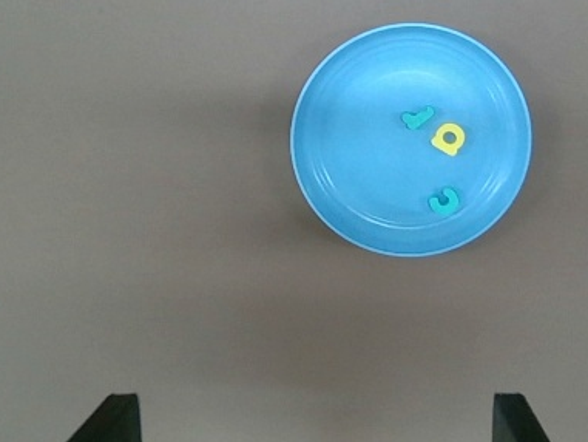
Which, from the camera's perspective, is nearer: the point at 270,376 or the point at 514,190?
the point at 514,190

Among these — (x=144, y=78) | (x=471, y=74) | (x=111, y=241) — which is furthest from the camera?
(x=111, y=241)

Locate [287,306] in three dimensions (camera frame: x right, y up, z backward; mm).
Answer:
(-5, -81, -579)

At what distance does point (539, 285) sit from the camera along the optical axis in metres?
0.54

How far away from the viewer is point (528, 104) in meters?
0.48

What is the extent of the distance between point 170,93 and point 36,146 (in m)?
0.14

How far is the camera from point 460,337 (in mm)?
568

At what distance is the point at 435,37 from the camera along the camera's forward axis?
0.46 meters

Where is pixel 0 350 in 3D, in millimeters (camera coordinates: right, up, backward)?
(-291, -128, -639)

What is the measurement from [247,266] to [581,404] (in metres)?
0.36

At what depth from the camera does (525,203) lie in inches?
20.19

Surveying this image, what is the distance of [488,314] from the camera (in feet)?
1.82

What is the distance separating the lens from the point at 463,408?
596mm

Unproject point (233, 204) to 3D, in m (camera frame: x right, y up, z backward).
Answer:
(-0.053, 0.015, -0.550)

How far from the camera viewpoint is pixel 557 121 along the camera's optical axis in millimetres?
484

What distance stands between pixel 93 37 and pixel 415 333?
0.39m

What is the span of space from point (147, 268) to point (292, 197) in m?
0.16

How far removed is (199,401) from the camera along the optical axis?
63.1 cm

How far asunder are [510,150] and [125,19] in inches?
13.33

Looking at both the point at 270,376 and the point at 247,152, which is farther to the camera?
the point at 270,376

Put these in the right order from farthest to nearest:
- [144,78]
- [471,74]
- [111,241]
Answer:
[111,241] > [144,78] > [471,74]

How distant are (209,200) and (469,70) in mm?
255

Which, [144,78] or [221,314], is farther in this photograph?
[221,314]
